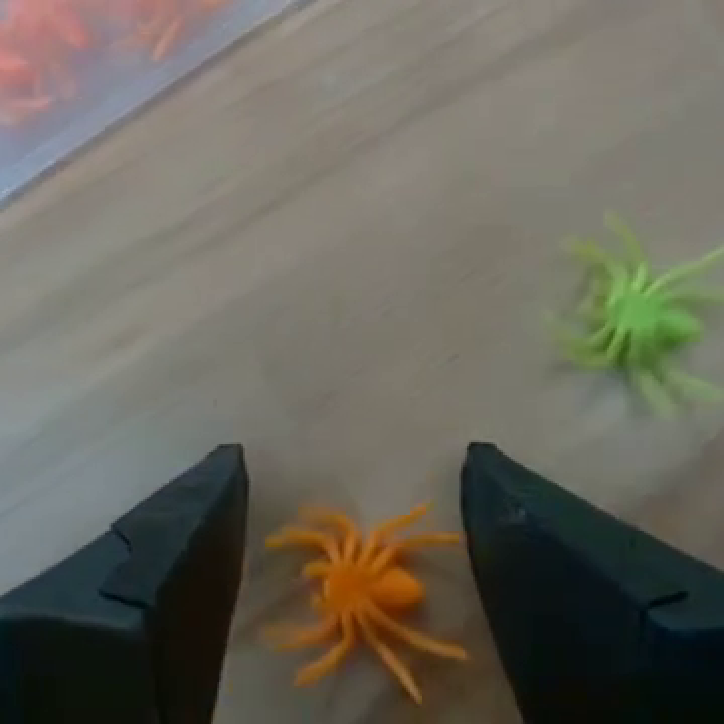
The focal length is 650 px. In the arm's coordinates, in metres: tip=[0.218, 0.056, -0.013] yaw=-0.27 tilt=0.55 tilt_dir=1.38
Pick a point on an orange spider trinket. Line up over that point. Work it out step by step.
Orange spider trinket: at (356, 592)
Going straight down, the gripper lands at: (361, 482)
Error right in the image ≈ -0.001 m
Error up in the image ≈ -0.019 m
Image right, in the arm's axes = (cos(yaw), sin(yaw)) = (cos(-0.27), sin(-0.27)) = (0.964, -0.267)
Image up, in the arm's axes = (-sin(yaw), cos(yaw)) = (0.267, 0.964)
Move = error right · image right + error up · image up = -0.001 · (0.964, -0.267) + (-0.019) · (0.267, 0.964) = (-0.006, -0.018) m
Target = tip + move = (0.218, 0.056) + (-0.006, -0.018) = (0.212, 0.038) m
Distance to move = √((-0.006)² + (-0.018)²) = 0.019 m
Lined up to begin with (within 0.02 m)? 0.019 < 0.02, so yes
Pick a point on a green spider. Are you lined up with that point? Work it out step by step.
Green spider: at (642, 318)
Going straight down, the gripper lands at: (361, 482)
Error right in the image ≈ 0.049 m
Error up in the image ≈ 0.027 m
Image right, in the arm's axes = (cos(yaw), sin(yaw)) = (cos(-0.27), sin(-0.27)) = (0.964, -0.267)
Image up, in the arm's axes = (-sin(yaw), cos(yaw)) = (0.267, 0.964)
Move = error right · image right + error up · image up = 0.049 · (0.964, -0.267) + 0.027 · (0.267, 0.964) = (0.054, 0.013) m
Target = tip + move = (0.218, 0.056) + (0.054, 0.013) = (0.272, 0.069) m
Distance to move = √(0.054² + 0.013²) = 0.056 m
Lined up (within 0.02 m)? 0.056 ≥ 0.02, so no
